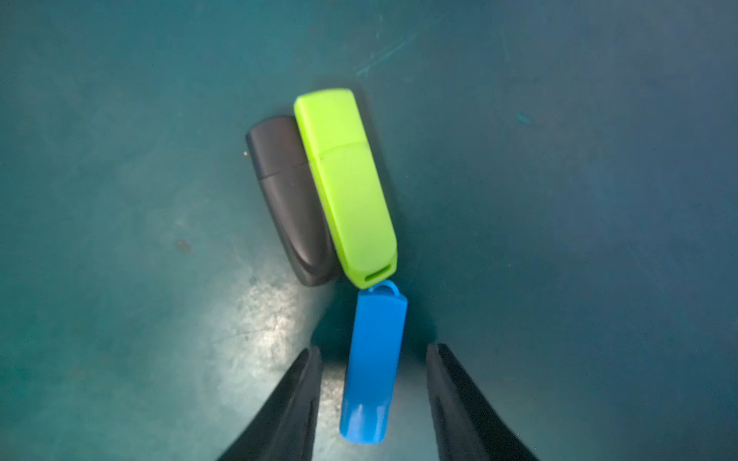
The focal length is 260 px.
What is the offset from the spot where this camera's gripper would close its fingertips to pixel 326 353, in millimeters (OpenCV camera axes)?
(-16, -5, 1)

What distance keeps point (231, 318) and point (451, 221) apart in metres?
0.086

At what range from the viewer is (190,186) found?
0.088 meters

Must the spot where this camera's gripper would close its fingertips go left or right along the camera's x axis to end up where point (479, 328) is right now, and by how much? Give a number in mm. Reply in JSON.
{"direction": "right", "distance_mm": 42}

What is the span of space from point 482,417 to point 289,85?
0.346ft

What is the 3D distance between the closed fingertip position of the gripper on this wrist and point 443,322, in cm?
3.2

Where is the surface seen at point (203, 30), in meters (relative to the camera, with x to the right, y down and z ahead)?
(-0.053, -0.058, 0.084)

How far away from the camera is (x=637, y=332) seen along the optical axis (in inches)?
4.07

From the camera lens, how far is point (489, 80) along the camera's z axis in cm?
9.1

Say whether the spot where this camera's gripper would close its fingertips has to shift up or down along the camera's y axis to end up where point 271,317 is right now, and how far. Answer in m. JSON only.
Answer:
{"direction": "up", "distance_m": 0.018}

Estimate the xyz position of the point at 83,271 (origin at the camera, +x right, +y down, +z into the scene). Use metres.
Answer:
(-0.097, 0.016, 0.088)

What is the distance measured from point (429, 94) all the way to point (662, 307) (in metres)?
0.122

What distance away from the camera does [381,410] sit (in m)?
0.089

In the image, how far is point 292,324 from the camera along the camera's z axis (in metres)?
0.094

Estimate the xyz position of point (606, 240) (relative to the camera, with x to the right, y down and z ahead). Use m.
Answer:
(0.092, 0.007, 0.099)

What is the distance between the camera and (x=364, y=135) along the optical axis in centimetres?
8.1

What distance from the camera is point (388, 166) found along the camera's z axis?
3.60 inches

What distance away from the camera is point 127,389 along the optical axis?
93mm

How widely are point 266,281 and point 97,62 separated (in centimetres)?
8.5

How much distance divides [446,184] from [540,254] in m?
0.044

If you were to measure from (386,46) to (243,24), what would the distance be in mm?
47

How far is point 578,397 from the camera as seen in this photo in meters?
0.104

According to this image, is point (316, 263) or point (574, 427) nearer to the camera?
point (316, 263)

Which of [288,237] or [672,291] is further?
[672,291]
